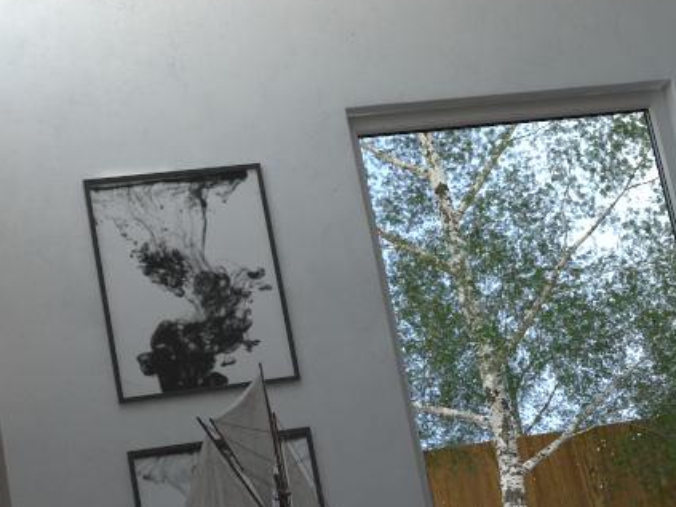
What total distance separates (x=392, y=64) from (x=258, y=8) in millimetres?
396

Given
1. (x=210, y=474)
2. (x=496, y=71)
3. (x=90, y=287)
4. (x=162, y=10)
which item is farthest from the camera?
(x=496, y=71)

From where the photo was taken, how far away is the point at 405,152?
3.93 meters

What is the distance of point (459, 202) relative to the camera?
155 inches

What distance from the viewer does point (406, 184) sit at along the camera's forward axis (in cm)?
390

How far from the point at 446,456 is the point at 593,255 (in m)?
0.74

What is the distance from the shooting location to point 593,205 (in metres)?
4.05

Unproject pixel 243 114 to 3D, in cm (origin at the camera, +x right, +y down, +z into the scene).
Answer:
(-25, -37, 372)

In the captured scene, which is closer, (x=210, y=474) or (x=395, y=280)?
(x=210, y=474)

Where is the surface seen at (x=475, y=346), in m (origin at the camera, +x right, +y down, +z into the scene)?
(0.36, 0.25, 3.83)

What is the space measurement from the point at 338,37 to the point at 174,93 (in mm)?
492

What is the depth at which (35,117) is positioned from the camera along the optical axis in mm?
3548

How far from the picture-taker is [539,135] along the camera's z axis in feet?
13.3

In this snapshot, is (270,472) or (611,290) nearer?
(270,472)

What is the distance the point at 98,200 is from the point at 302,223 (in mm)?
541

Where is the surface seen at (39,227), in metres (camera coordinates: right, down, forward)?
(-0.75, -0.07, 3.47)

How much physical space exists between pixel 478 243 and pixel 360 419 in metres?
0.65

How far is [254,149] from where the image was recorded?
3700mm

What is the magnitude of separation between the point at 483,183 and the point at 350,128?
0.41 meters

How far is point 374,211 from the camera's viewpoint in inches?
152

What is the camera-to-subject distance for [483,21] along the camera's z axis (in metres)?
4.00

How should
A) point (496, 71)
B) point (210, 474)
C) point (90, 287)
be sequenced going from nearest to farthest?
point (210, 474) < point (90, 287) < point (496, 71)

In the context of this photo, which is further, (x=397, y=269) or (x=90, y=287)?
(x=397, y=269)
